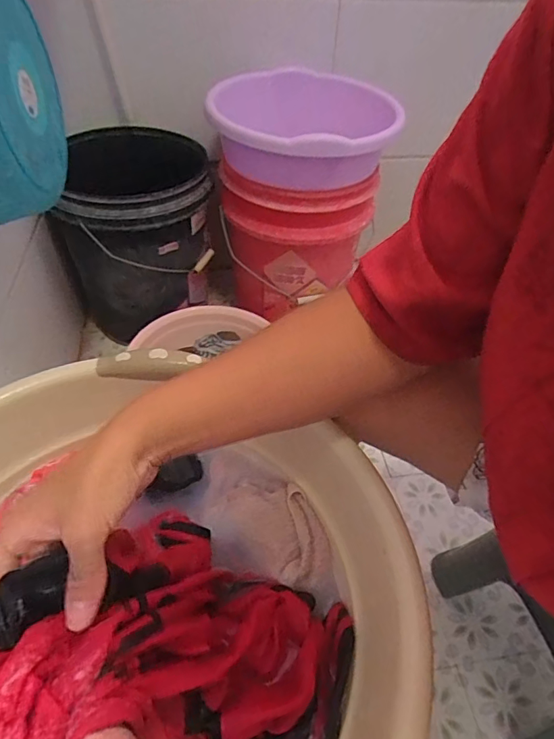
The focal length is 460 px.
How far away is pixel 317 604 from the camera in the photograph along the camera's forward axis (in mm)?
384

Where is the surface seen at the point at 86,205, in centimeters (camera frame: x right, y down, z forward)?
(-32.8, -28.3, 79.0)

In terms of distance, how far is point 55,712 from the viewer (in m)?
0.209

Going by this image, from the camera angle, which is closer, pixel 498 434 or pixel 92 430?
pixel 498 434

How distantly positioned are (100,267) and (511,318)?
821mm

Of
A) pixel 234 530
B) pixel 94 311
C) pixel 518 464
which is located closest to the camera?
pixel 518 464

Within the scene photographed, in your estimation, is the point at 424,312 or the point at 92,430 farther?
the point at 92,430

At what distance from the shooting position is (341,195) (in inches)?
32.29

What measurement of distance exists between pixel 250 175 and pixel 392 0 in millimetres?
451

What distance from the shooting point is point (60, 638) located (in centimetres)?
24.8

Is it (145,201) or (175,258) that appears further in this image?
(175,258)

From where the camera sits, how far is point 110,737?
0.686 ft

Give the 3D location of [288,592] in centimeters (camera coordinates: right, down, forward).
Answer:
(0.9, 18.1, 37.2)

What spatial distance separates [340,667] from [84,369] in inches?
13.35

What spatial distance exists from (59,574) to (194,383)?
0.134 meters

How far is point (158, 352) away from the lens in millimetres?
440

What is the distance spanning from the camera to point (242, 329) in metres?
1.037

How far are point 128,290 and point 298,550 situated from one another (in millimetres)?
686

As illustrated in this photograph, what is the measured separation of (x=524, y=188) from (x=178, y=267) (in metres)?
0.790

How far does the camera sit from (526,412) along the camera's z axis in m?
0.255

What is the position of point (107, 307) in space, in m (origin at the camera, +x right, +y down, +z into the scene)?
(-0.368, -0.136, 0.997)

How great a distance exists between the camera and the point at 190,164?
1.038m

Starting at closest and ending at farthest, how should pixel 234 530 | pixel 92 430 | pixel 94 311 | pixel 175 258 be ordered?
pixel 234 530, pixel 92 430, pixel 175 258, pixel 94 311
